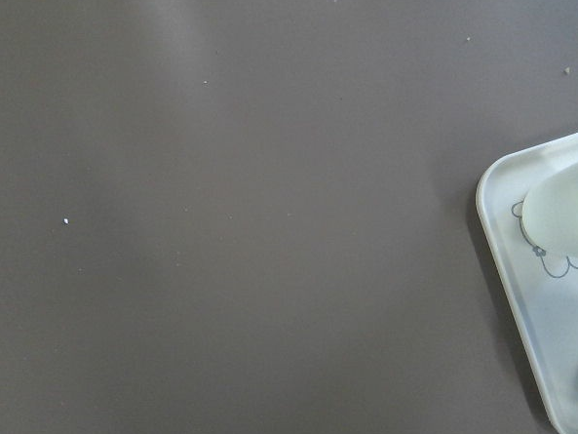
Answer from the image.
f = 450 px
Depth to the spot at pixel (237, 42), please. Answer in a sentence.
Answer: The spot at pixel (237, 42) sits about 13.2 inches away.
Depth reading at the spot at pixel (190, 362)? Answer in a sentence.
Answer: The depth is 12.3 inches.
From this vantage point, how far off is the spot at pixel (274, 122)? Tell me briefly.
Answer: Close to 13.1 inches.
